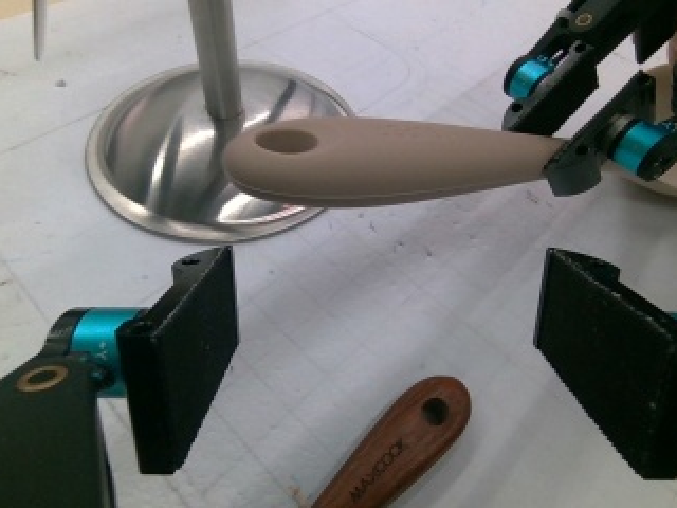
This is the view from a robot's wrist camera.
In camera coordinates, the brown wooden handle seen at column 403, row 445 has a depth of 16cm.
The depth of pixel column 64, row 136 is 25cm.
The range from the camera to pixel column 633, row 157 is 14cm.
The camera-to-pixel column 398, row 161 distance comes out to 13cm.
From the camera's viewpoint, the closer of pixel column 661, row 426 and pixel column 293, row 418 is pixel column 661, row 426.
